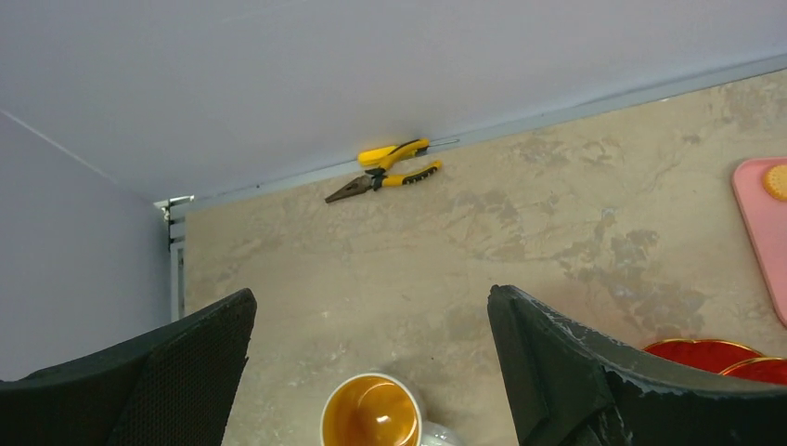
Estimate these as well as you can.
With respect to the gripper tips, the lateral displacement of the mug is 1.9 centimetres left.
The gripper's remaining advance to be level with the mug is 6.5 centimetres.
